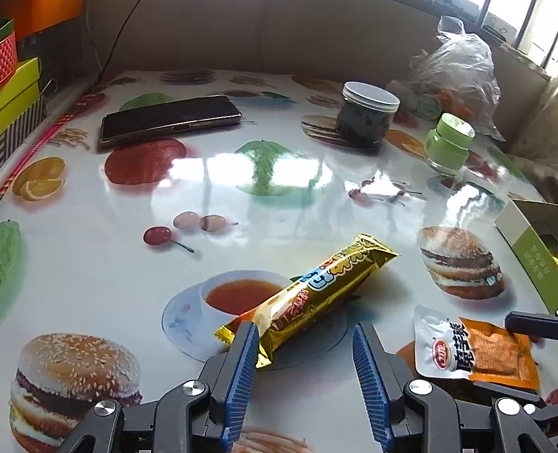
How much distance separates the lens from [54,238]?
189mm

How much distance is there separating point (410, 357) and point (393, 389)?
0.109 metres

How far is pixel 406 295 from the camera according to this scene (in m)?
0.197

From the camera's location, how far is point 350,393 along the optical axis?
14.4 cm

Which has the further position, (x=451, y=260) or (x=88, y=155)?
(x=88, y=155)

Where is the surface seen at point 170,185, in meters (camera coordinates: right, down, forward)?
(-0.093, -0.035, 0.245)

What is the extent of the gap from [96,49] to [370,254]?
1.897 ft

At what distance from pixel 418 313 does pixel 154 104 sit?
361 mm

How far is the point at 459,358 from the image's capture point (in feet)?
0.513

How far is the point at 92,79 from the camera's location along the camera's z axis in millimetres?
436

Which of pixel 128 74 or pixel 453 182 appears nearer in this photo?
pixel 453 182

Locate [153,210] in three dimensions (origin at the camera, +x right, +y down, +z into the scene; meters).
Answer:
(-0.098, -0.013, 0.222)

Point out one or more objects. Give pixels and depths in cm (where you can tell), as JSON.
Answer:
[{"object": "green-capped glass jar", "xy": [448, 145]}, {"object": "phone", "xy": [170, 120], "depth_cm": 30.8}, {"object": "white lid", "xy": [372, 94], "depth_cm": 32.3}]

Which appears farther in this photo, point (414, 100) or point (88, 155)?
point (414, 100)

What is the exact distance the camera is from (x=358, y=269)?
18.3 centimetres

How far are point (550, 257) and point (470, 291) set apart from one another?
10.6 centimetres

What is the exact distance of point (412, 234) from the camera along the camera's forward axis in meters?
0.244

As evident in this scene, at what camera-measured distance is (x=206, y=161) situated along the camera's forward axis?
275 mm
